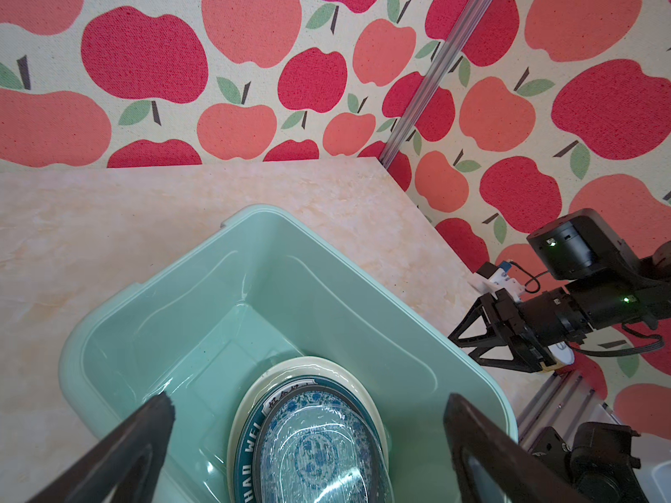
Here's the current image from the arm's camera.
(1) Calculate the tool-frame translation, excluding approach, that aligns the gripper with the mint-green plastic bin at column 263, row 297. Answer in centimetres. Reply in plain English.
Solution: Move the gripper 6.7 cm to the left and 17.2 cm down.
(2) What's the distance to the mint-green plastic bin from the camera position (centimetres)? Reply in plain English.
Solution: Its depth is about 43.2 cm.
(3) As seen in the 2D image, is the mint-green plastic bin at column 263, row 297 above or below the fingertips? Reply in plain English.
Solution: The mint-green plastic bin at column 263, row 297 appears above the fingertips in the 2D image.
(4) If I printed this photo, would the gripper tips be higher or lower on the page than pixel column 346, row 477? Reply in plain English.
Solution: In the photo, the gripper tips appear higher than pixel column 346, row 477.
